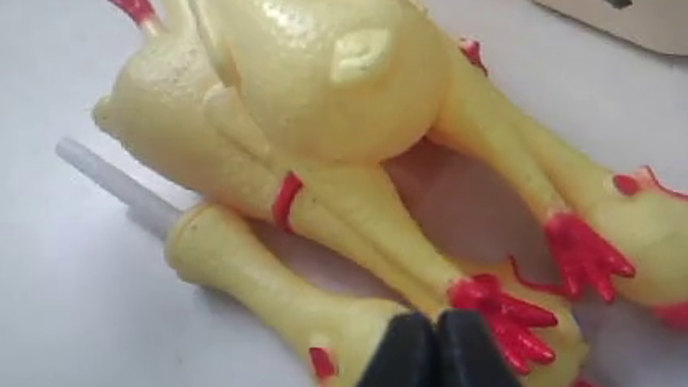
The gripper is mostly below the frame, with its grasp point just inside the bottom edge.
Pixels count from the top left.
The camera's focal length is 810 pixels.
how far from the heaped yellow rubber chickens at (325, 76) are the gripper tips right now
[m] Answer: 0.182 meters
